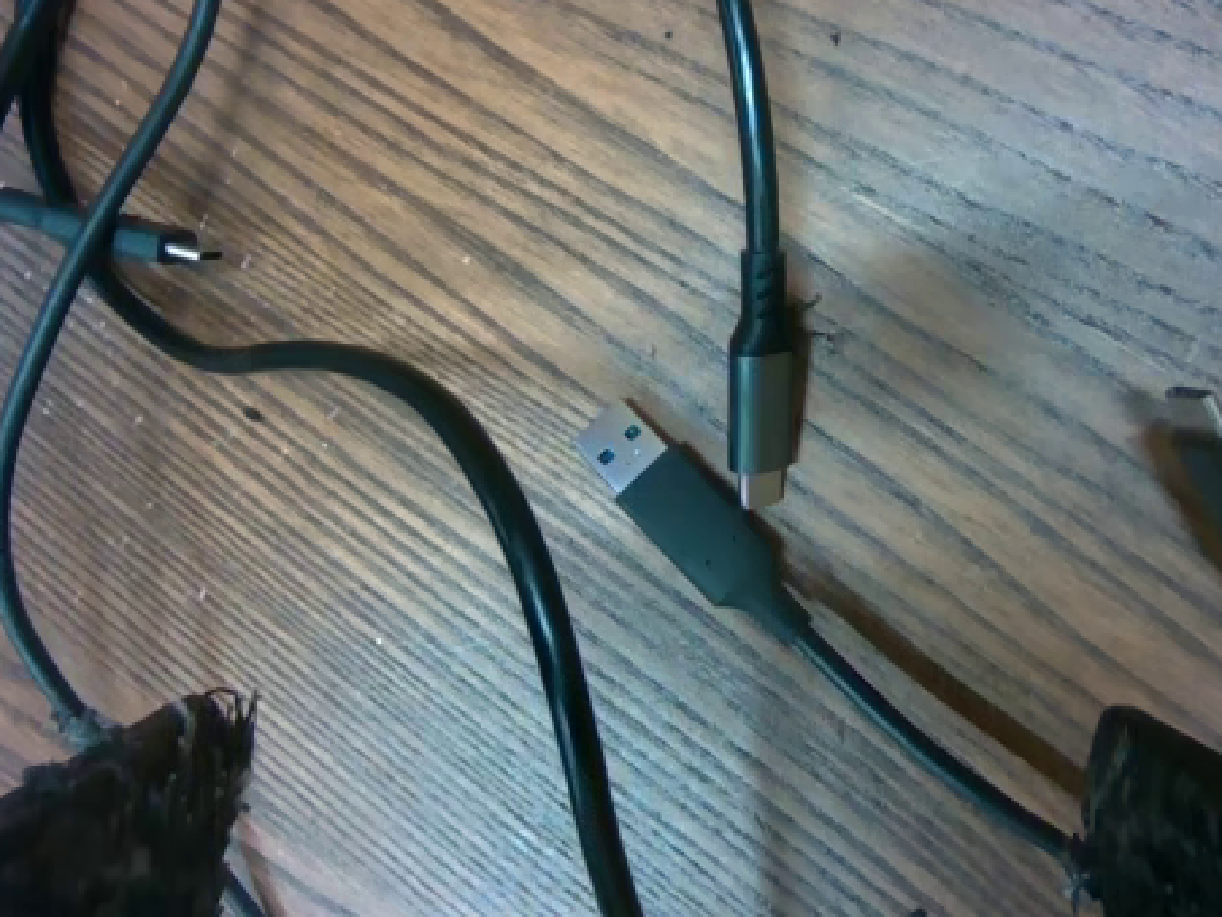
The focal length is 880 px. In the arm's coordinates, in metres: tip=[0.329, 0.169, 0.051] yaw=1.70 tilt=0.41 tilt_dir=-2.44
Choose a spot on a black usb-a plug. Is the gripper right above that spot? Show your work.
Black usb-a plug: pixel (688, 512)
Where the gripper would land: (748, 612)
Offset right in the picture: about -0.010 m
Offset up in the picture: about 0.015 m
Picture right, in the arm's axes = (cos(yaw), sin(yaw)) = (cos(1.70), sin(1.70)) = (-0.129, 0.992)
Picture up, in the arm's axes = (-sin(yaw), cos(yaw)) = (-0.992, -0.129)
Move = offset right * picture right + offset up * picture up = -0.010 * (-0.129, 0.992) + 0.015 * (-0.992, -0.129) = (-0.014, -0.012) m
New position = tip + move = (0.329, 0.169) + (-0.014, -0.012) = (0.315, 0.157) m
Distance to move = sqrt((-0.014)^2 + (-0.012)^2) = 0.018 m
Lined up (within 0.02 m)? 0.018 < 0.02, so yes
